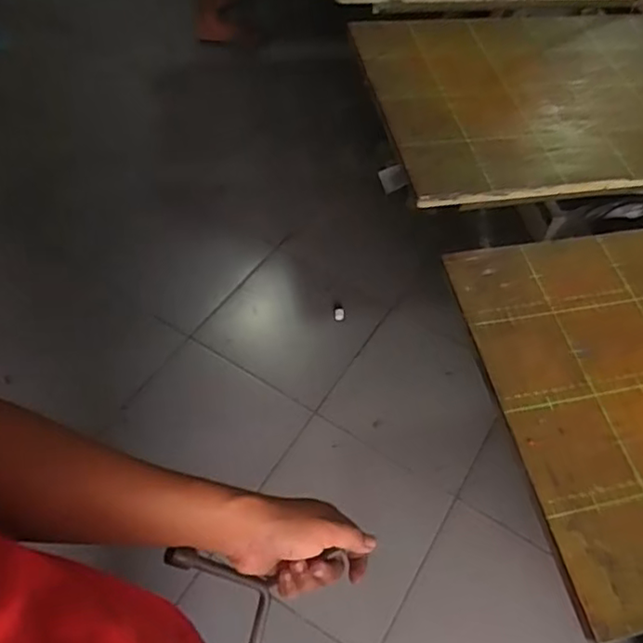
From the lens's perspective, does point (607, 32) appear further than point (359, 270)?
No

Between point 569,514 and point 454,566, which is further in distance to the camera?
point 454,566

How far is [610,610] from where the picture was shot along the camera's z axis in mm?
483

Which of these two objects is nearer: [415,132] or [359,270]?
[415,132]

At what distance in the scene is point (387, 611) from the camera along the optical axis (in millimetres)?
1353

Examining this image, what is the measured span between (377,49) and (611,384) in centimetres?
58.8

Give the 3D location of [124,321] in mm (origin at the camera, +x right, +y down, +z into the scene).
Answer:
(-595, -3, 1959)

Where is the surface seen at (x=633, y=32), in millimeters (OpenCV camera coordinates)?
(530, -493, 984)

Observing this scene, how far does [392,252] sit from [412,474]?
0.719m

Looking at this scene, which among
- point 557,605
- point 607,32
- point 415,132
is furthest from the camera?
point 557,605

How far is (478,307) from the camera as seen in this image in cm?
64.5

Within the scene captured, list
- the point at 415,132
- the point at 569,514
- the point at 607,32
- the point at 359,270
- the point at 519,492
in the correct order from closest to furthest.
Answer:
the point at 569,514
the point at 415,132
the point at 607,32
the point at 519,492
the point at 359,270

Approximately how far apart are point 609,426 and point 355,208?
1512mm

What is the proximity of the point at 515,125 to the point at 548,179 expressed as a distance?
0.321 feet

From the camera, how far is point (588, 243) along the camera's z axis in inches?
27.21

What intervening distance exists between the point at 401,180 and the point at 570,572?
1654 mm

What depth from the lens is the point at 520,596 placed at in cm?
133.1

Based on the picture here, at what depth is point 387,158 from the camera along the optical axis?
2.069m

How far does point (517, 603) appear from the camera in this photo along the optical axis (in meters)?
1.324

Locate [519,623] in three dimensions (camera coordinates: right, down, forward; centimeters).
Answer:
(41.9, 63.1, 129.8)

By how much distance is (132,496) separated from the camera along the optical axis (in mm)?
461

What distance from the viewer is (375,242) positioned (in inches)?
76.57

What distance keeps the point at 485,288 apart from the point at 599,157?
0.293 m
